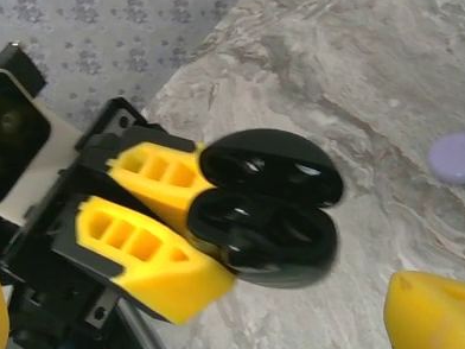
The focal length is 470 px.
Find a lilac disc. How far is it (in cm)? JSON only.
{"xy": [459, 157], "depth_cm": 41.4}
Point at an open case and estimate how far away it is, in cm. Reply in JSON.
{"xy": [267, 222], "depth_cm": 13.8}
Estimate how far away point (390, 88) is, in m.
0.516
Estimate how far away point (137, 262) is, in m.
0.156
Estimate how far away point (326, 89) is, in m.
0.567
